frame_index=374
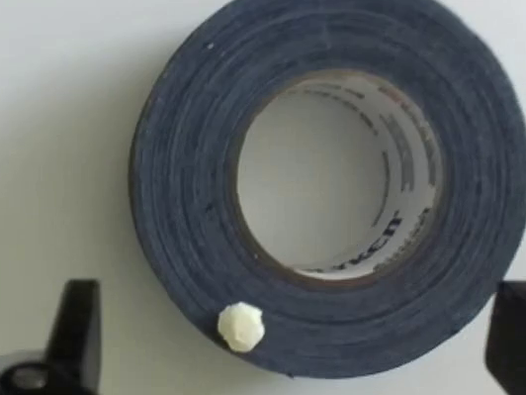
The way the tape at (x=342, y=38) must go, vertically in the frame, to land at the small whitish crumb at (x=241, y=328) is down.
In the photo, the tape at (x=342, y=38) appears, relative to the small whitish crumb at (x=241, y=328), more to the right.
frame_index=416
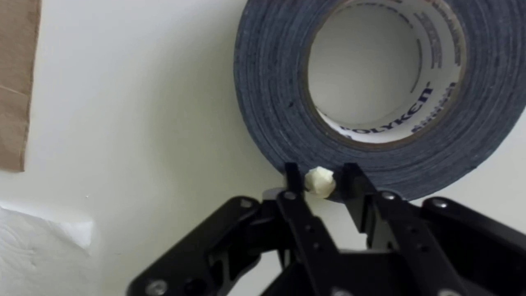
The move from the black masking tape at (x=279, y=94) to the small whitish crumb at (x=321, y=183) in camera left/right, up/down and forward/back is 0.022 m to the right, 0.048 m down and 0.001 m forward.
